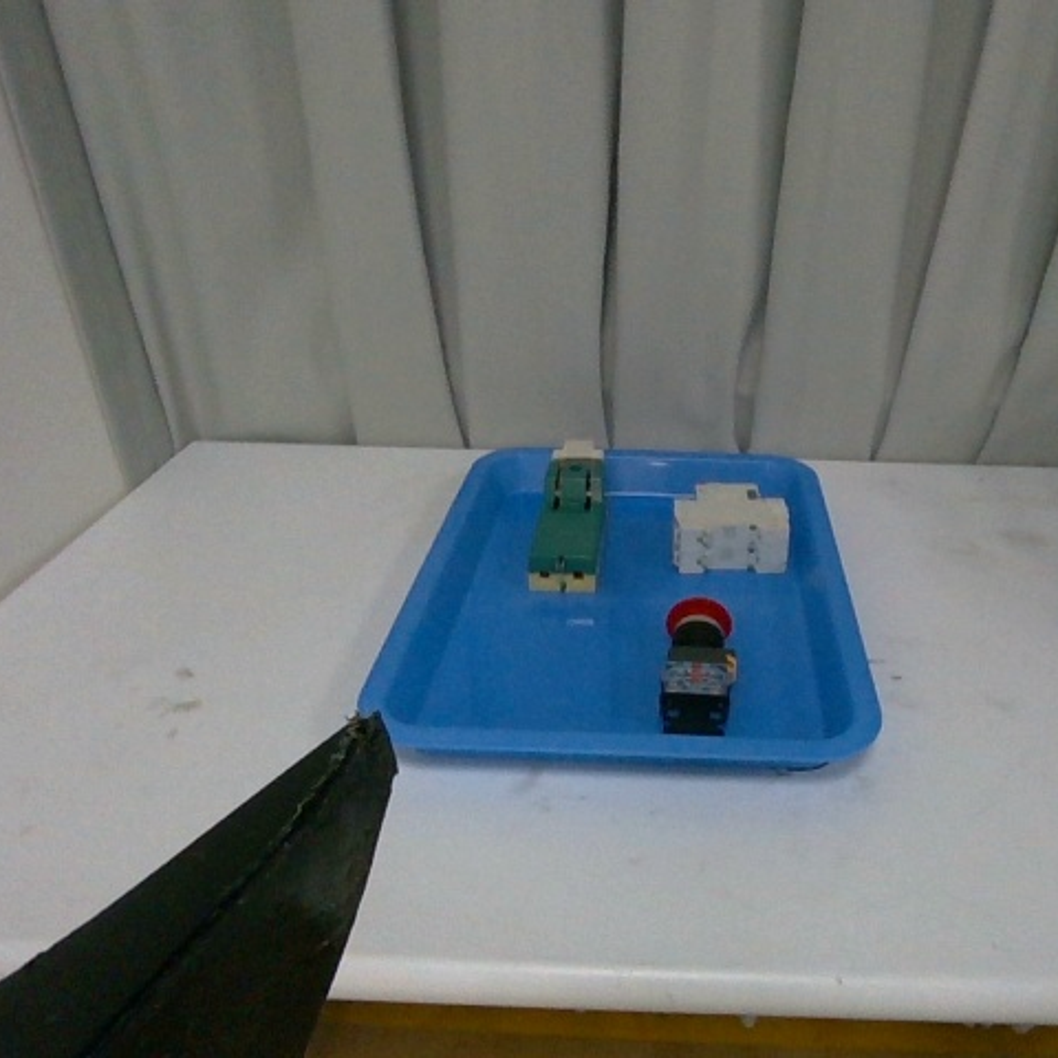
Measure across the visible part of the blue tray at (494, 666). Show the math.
True size ~ 26.2 cm
Edges: (406, 597), (853, 615)
Size in the image = sqrt((853 - 406)**2 + (615 - 597)**2) = 447 px
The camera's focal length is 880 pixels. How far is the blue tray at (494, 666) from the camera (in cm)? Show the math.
Depth = focal length * true size / size in the image = 880 * 26.2 / 447 = 51.6 cm
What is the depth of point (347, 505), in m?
0.68
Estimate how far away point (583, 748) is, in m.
0.43
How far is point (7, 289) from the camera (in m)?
0.57
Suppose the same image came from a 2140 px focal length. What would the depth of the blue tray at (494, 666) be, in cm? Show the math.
Depth = focal length * true size / size in the image = 2140 * 26.2 / 447 = 125.4 cm
